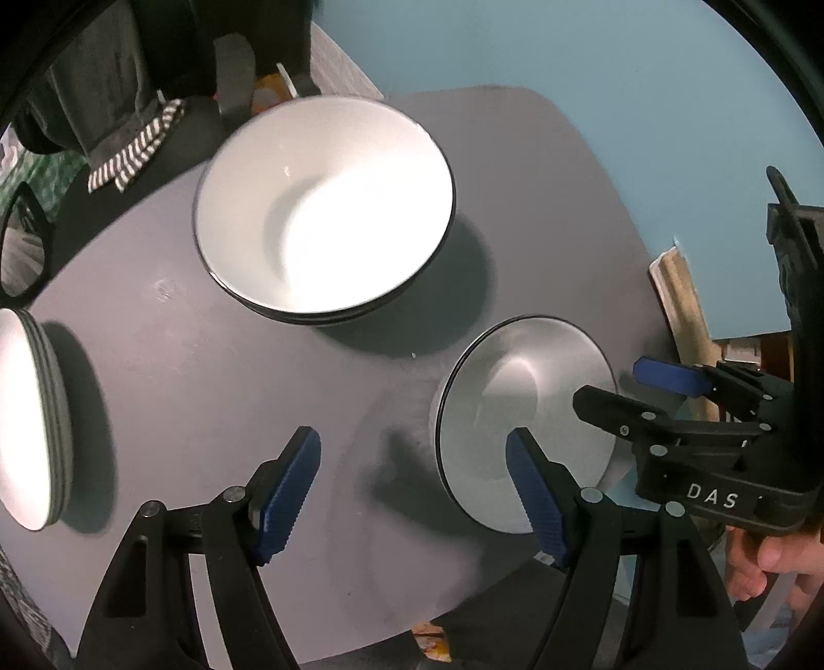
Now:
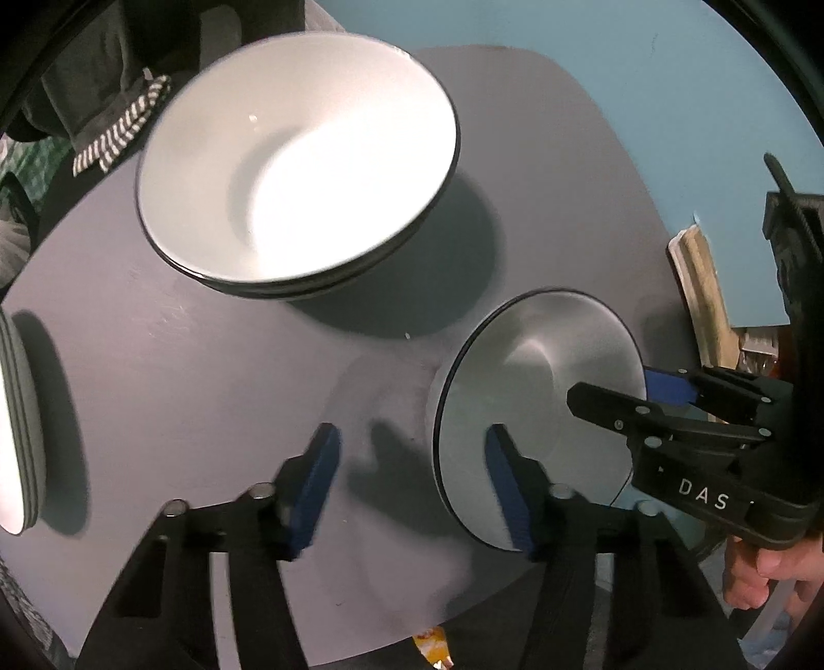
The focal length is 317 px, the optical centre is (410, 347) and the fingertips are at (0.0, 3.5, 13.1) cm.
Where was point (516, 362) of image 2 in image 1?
[505, 377]
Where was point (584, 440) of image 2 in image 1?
[567, 444]
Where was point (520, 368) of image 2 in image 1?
[508, 382]
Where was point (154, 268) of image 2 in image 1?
[190, 290]
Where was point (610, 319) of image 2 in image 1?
[585, 342]
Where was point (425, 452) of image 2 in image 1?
[430, 455]
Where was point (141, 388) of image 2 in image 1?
[176, 398]
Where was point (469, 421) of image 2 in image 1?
[465, 428]
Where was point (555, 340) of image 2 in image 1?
[539, 358]
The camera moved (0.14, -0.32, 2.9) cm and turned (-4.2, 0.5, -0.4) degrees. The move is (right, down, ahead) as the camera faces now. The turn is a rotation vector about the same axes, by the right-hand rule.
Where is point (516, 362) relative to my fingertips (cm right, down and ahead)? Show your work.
Same point in image 1: (505, 377)
Lens distortion: small
Corrected for the turn = (505, 377) rotated by (4.2, -0.5, 0.4) degrees = (501, 354)
Disparity in x = 501 - 516 = -15 px
Pixels from centre = 501 - 410 = 91 px
Depth = (focal length * move right - pixels from centre * move ahead) / disparity = (317 * 0.14 - 91 * 2.9) / (-15) = (44.38 - 263.9) / (-15) = -219.52 / (-15) = 14.6 cm
Right of the camera: about 5.1 cm
Down from the camera: about 0.7 cm
From the fingertips = (right, down, depth) - fingertips = (5.1, 0.7, 14.6) - (0.0, 3.5, 13.1) = (5.1, -2.8, 1.5) cm
Between the fingers? no
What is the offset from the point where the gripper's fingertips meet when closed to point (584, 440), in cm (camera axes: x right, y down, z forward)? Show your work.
Same point in image 1: (567, 444)
Lens distortion: too large to triangulate
Depth: about 14.4 cm
Right of the camera: about 9.2 cm
Down from the camera: about 5.0 cm
From the fingertips = (right, down, depth) - fingertips = (9.2, 5.0, 14.4) - (0.0, 3.5, 13.1) = (9.2, 1.5, 1.3) cm
Between the fingers? no
